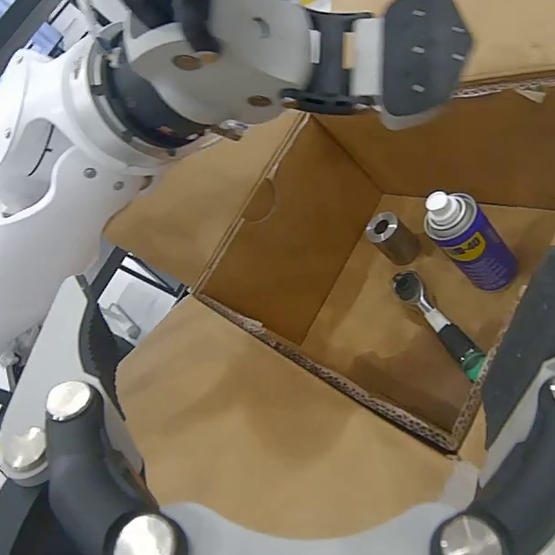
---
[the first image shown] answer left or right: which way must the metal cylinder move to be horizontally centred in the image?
Left.

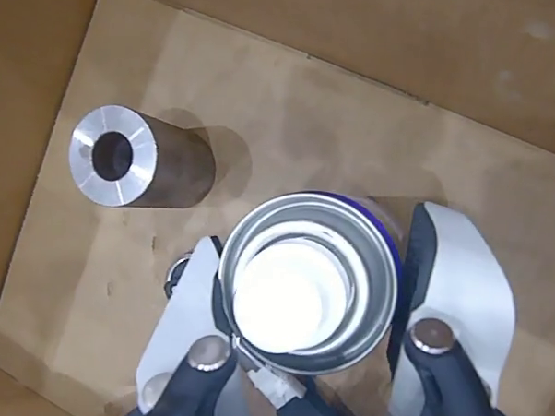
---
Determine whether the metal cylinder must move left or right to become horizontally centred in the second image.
Right.

